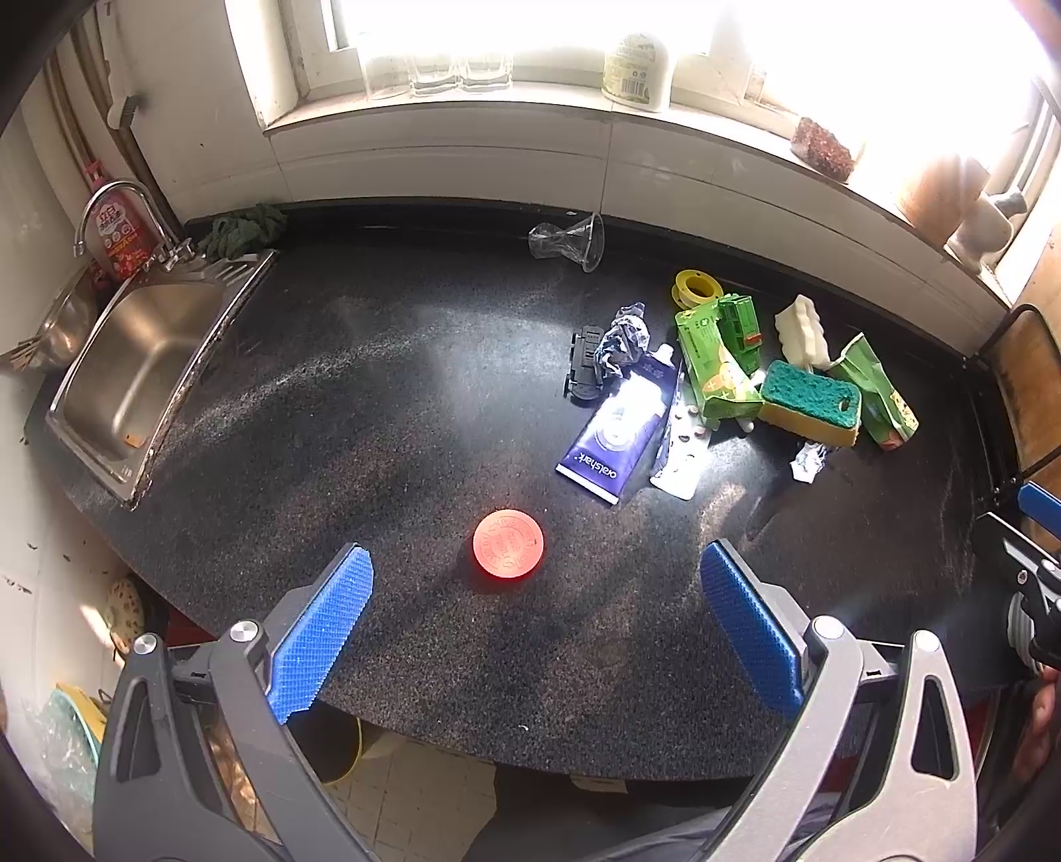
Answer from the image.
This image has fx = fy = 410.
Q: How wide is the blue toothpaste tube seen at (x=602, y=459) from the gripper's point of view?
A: 0.049 meters
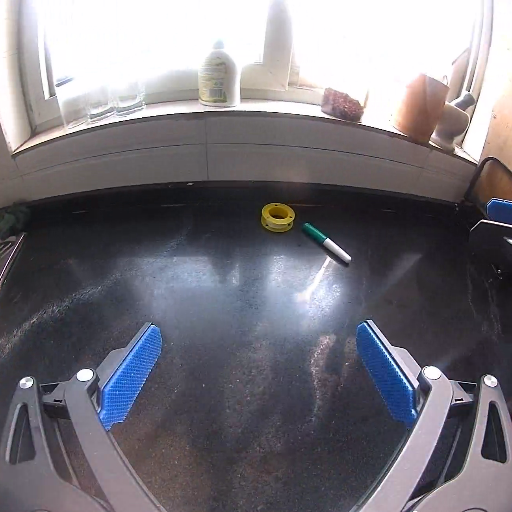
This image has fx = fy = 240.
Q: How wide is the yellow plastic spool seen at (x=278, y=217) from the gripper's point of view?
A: 0.057 meters
